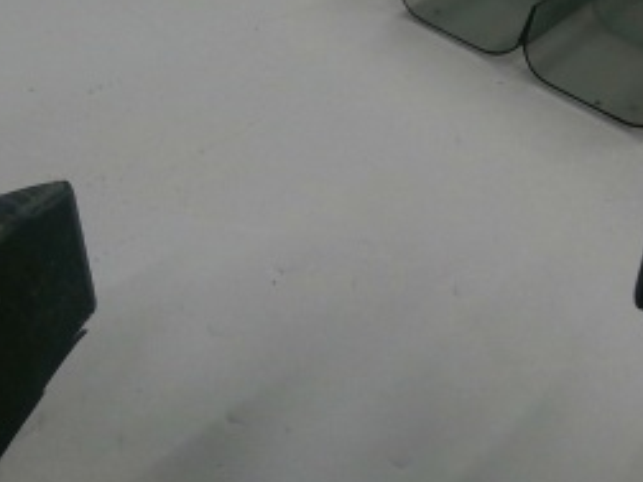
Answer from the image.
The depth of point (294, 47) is 8.3 inches.
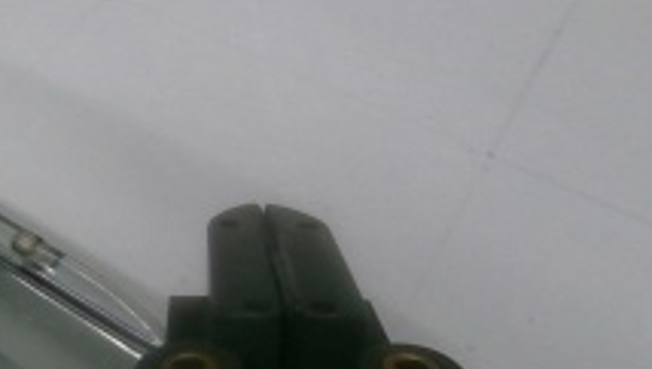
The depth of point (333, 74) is 7.4 inches.
